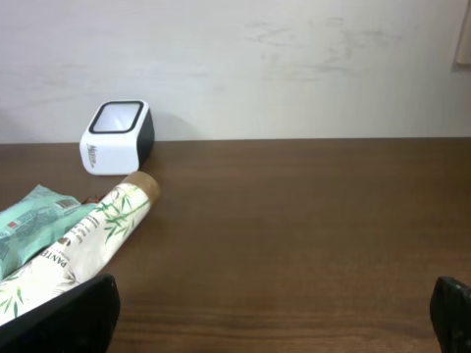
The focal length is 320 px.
What is the separation between the fingertips and the teal packet at <4, 240>? I need it in inches. Round it.
Answer: 12
